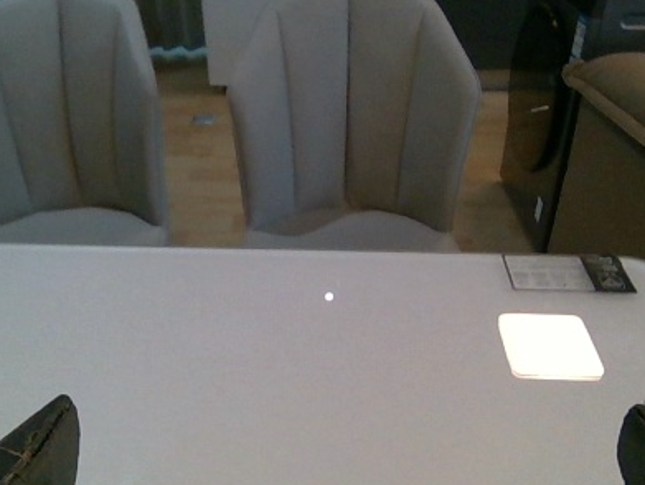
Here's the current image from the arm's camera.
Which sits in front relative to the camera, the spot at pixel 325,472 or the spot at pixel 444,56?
the spot at pixel 325,472

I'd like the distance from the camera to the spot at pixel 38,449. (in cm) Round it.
8 cm

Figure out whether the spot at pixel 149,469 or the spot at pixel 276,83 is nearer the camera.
the spot at pixel 149,469

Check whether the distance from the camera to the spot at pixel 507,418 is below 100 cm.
yes

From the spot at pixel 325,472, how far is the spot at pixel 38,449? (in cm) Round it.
48 cm

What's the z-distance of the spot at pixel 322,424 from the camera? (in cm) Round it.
58 cm

